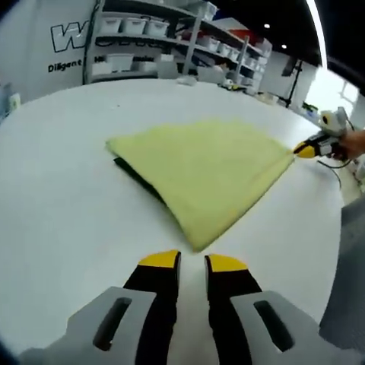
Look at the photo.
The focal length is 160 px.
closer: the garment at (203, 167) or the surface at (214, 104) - the garment at (203, 167)
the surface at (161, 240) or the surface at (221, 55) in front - the surface at (161, 240)
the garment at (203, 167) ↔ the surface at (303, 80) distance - 605 cm
